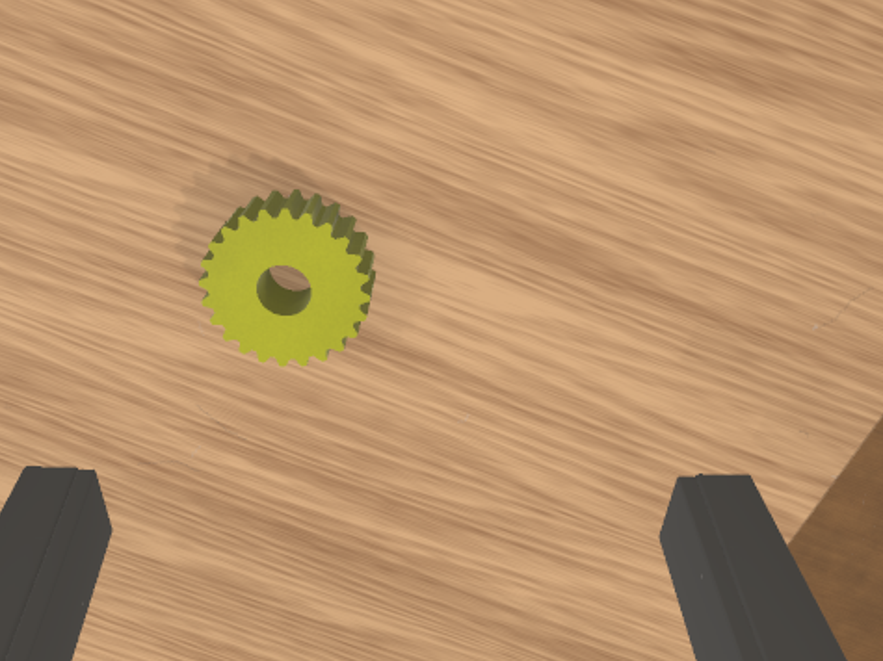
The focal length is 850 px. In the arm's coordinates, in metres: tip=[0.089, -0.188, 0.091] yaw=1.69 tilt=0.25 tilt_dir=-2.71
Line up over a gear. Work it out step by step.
Gear: at (274, 305)
Going straight down, the gripper lands at: (421, 204)
Error right in the picture: about -0.035 m
Error up in the picture: about -0.023 m
Picture right, in the arm's axes = (cos(yaw), sin(yaw)) = (cos(1.69), sin(1.69)) = (-0.119, 0.993)
Picture up, in the arm's axes = (-sin(yaw), cos(yaw)) = (-0.993, -0.119)
Move = error right * picture right + error up * picture up = -0.035 * (-0.119, 0.993) + (-0.023) * (-0.993, -0.119) = (0.027, -0.032) m
Target = tip + move = (0.089, -0.188) + (0.027, -0.032) = (0.116, -0.220) m
Distance to move = sqrt(0.027^2 + (-0.032)^2) = 0.042 m
Lined up before the move (within 0.02 m)? 0.042 >= 0.02, so no
